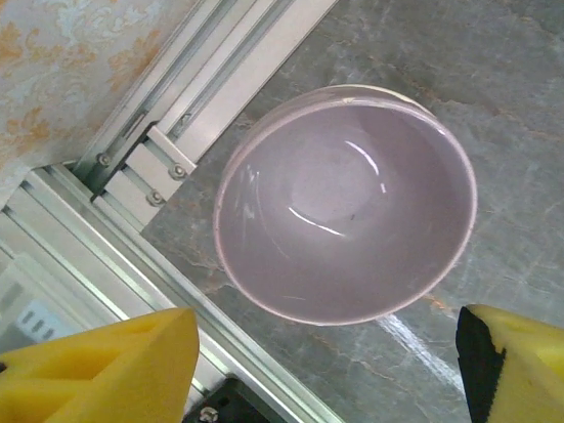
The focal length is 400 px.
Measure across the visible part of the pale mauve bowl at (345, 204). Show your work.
Actual span ≈ 11.3 cm
Edges: (249, 300), (433, 116)
Span in pixels = sqrt((433 - 249)^2 + (300 - 116)^2) = 260 px
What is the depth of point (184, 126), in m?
0.291
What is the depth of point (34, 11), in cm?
18.6
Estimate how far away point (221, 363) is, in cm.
31.5
